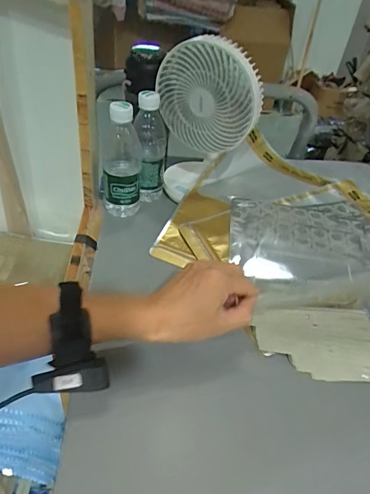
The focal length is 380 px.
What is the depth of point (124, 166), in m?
0.560
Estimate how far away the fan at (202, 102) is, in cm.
61.0
